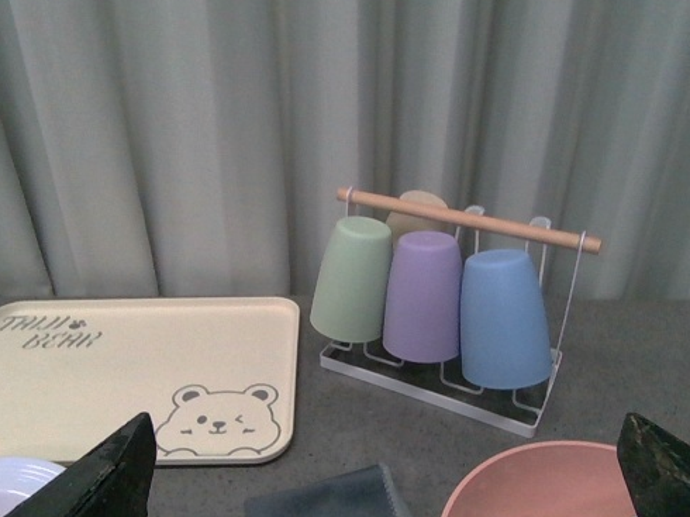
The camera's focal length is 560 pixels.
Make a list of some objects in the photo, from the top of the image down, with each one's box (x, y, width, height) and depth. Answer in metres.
- cup drying rack: [320, 187, 281, 251]; 0.537 m
- green cup: [310, 216, 83, 126]; 0.541 m
- purple cup: [383, 231, 79, 132]; 0.507 m
- blue cup: [460, 249, 92, 141]; 0.474 m

